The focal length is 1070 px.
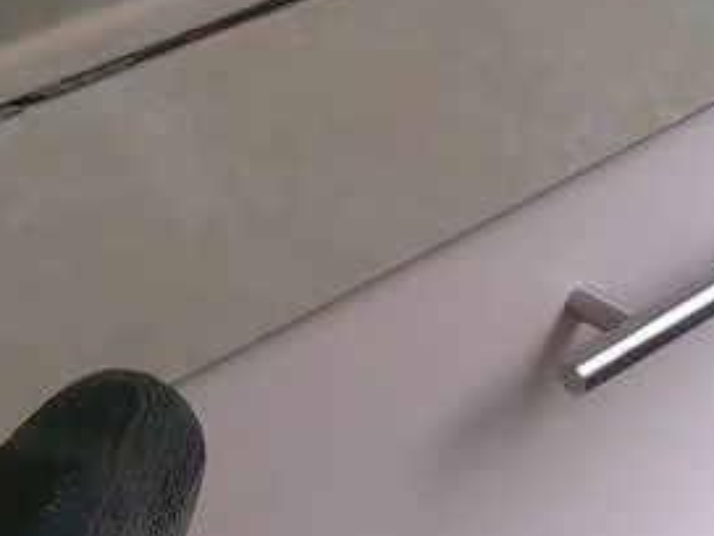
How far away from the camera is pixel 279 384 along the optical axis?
0.846ft

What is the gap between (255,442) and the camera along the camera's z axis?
0.857 feet

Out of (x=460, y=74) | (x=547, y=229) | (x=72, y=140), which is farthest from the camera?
(x=547, y=229)

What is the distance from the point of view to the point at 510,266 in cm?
28.4

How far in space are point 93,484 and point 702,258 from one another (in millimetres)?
278

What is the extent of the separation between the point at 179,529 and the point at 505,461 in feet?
0.730

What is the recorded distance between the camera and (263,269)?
9.44 inches

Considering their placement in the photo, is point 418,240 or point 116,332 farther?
point 418,240

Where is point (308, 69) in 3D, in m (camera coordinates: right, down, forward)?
(-0.010, -0.042, 0.226)

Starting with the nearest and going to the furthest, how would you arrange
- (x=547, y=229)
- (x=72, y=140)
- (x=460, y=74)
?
(x=72, y=140), (x=460, y=74), (x=547, y=229)

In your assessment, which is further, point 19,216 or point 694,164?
point 694,164

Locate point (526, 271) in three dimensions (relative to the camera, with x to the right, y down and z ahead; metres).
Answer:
(0.046, 0.001, 0.288)

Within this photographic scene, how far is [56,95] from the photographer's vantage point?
20.2cm

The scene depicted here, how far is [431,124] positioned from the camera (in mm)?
249

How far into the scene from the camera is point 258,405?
257mm

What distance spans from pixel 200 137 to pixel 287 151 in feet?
0.068

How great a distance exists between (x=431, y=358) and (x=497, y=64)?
79 mm

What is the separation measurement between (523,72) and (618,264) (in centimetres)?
7.6

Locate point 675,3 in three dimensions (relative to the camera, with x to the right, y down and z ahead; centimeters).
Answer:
(8.3, -6.9, 27.6)

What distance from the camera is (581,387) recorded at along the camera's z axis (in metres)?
0.279

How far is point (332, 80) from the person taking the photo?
9.07 inches

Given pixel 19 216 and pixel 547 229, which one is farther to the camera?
pixel 547 229

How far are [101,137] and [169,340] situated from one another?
4.9 centimetres
